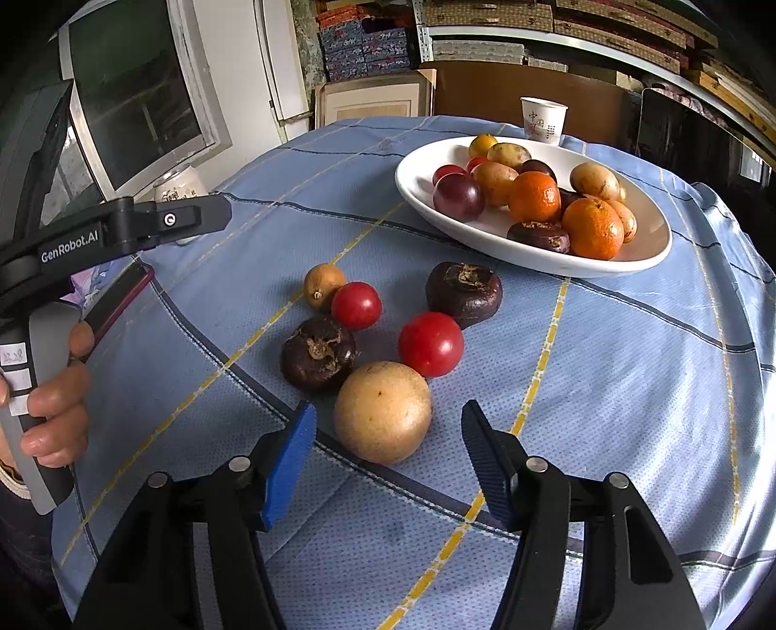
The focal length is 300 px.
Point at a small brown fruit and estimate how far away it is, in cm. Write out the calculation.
Pixel: (323, 285)
Opposite edges: (309, 306), (334, 264)
Apparent size = √((334 − 309)² + (306 − 264)²) = 49 px
Physical size ≈ 3.0 cm
Distance from the camera = focal length × physical size / apparent size = 300 × 3.0 / 49 = 18.4 cm
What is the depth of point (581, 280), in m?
0.179
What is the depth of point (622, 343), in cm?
14.3
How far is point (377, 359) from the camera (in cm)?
16.0
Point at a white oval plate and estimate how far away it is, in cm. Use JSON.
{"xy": [630, 264], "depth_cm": 13.3}
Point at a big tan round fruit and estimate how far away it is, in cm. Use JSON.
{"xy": [382, 412], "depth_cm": 11.1}
